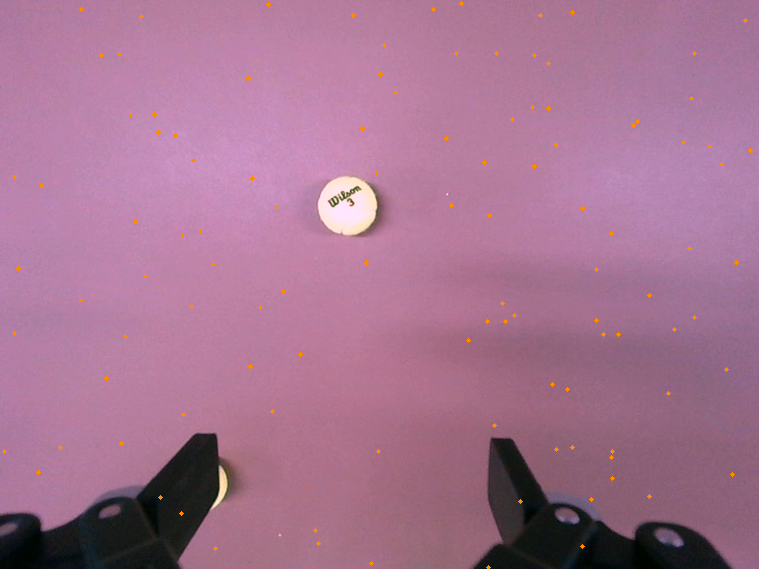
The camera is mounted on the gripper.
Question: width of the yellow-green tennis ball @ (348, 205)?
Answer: It measures about 0.070 meters.

